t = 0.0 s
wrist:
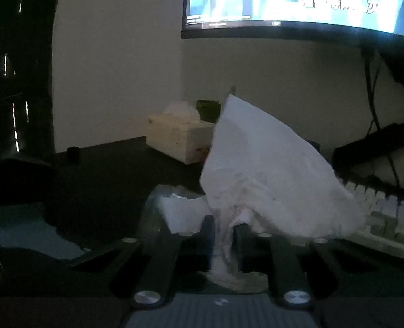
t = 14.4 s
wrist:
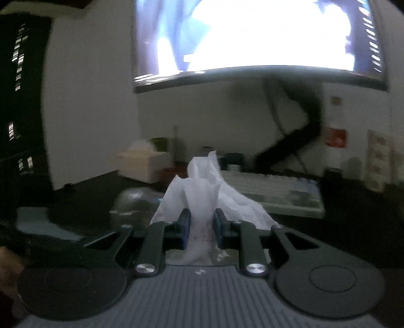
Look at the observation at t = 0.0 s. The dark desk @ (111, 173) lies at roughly 438 mm from the camera.
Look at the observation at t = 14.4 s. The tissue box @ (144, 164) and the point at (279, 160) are 397 mm apart.
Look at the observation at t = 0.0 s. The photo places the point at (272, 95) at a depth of 628 mm.
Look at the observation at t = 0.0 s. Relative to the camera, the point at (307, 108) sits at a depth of 574 mm.
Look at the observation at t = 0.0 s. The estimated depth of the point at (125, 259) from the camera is 75 mm.
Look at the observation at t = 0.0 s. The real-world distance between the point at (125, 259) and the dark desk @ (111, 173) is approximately 389 mm.
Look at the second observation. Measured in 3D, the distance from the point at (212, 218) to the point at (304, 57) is 336 mm.
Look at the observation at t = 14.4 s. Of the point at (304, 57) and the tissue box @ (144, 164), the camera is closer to the point at (304, 57).
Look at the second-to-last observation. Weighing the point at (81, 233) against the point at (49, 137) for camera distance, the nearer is the point at (81, 233).
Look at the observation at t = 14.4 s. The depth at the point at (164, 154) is 521 mm.
